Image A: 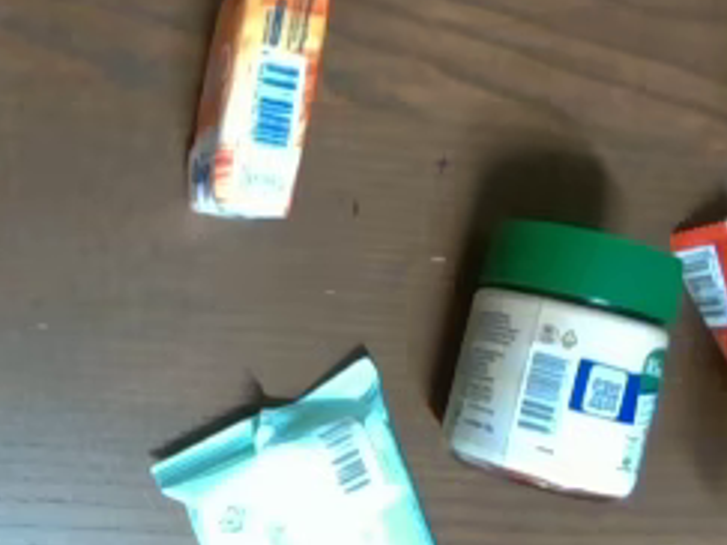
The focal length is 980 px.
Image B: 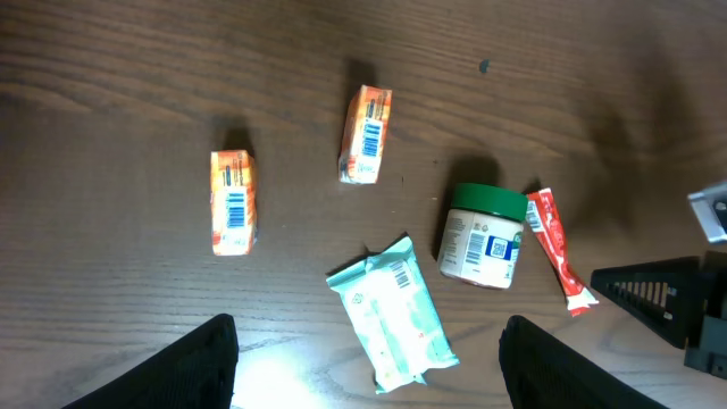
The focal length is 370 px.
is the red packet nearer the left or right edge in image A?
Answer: right
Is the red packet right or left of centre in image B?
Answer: right
